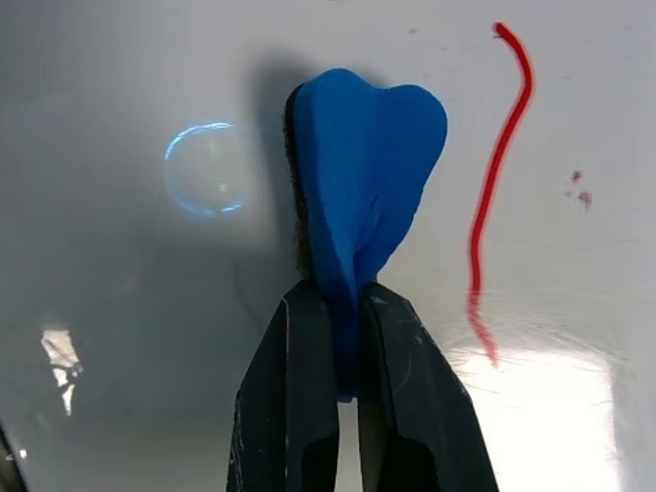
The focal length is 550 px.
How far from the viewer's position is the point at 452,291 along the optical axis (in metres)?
0.14

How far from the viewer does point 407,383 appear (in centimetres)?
8.6

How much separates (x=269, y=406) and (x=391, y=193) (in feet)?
0.19

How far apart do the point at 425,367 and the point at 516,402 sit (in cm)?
7.0

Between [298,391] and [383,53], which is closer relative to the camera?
[298,391]

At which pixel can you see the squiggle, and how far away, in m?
(497,165), 0.143 m

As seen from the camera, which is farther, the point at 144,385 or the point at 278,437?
the point at 144,385

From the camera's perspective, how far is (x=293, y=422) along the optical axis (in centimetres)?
7.7

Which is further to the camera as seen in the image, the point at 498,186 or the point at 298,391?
the point at 498,186

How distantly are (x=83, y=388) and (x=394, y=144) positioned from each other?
9.4 cm

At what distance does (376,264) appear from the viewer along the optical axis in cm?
11.9

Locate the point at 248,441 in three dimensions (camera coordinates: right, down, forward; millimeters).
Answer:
(-11, 28, 76)

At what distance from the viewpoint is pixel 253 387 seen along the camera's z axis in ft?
0.28

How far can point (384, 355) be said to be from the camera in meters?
0.09

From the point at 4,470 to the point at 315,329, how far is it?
0.295ft

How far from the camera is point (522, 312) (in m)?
0.15

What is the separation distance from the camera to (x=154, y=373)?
0.13 meters

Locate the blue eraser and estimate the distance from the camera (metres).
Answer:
[365, 165], 0.121 metres

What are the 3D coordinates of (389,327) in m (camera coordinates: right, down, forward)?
(0.011, 0.015, 0.099)
